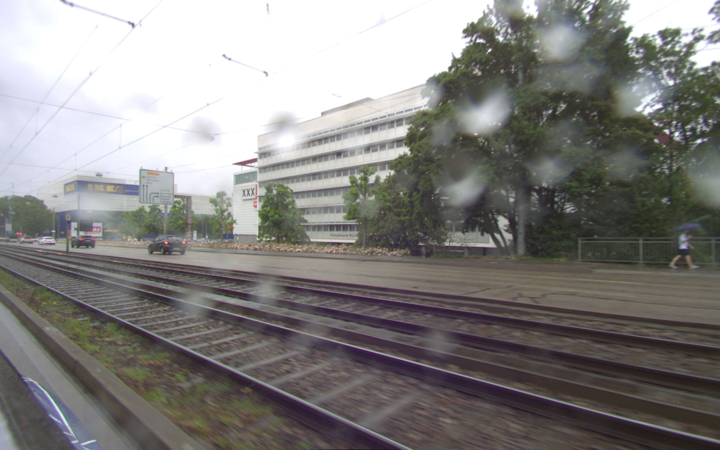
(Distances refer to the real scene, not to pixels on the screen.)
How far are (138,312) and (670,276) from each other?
42368 millimetres

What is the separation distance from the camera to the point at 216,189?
4278 cm

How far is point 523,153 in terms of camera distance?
18056 mm

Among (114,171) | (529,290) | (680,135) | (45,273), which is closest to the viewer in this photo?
(529,290)

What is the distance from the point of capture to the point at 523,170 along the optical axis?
746 inches

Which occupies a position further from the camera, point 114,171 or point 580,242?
point 114,171

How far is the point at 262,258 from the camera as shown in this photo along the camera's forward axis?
958 inches

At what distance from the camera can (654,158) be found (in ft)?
63.3

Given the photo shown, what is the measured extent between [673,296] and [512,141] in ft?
39.7

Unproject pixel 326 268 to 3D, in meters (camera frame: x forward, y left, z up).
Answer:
(16.91, 1.25, -1.97)

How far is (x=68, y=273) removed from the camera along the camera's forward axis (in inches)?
597

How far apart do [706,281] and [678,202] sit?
393 inches

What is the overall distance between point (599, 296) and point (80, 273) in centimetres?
1880

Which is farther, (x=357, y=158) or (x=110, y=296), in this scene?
(x=357, y=158)

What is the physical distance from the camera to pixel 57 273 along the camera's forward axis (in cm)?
1582

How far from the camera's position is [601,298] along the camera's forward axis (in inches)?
327

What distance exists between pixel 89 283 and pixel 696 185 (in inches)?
1012

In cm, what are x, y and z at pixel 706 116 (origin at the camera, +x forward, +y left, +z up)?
(2151, -2022, 597)

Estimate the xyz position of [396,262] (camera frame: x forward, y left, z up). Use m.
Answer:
(21.09, -2.37, -2.13)

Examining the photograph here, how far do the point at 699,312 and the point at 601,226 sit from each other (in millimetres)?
12494

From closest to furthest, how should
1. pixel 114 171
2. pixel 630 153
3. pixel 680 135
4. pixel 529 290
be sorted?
pixel 529 290 → pixel 630 153 → pixel 680 135 → pixel 114 171

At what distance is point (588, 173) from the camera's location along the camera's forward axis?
1725 cm

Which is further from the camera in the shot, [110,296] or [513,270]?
[513,270]
